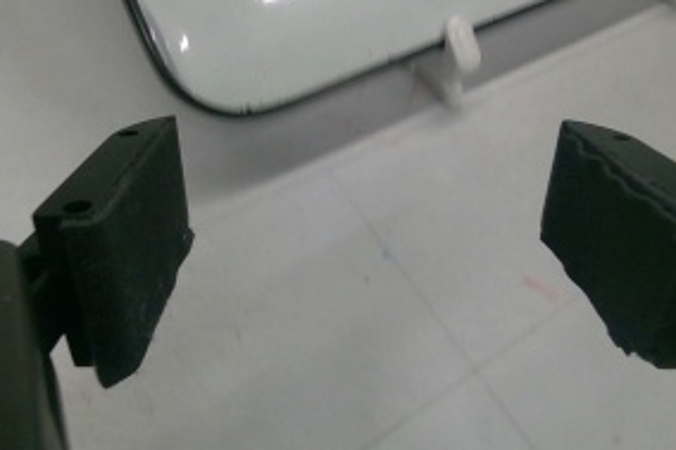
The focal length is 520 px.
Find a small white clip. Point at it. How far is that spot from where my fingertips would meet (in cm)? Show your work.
Where the fingertips would meet: at (358, 177), depth ≈ 10.8 cm
Small white clip: at (441, 75), depth ≈ 22.5 cm
Forward = object depth - fingertip depth = 22.5 - 10.8 = 11.7 cm
Right of the fingertips ≈ 4.1 cm
Down from the fingertips ≈ -5.0 cm
Straight-line distance = √(forward² + right² + down²) = √(11.7² + 4.1² + (-5.0)²) = 13.4 cm
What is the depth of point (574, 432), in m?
0.162
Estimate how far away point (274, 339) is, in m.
0.168
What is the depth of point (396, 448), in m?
0.154
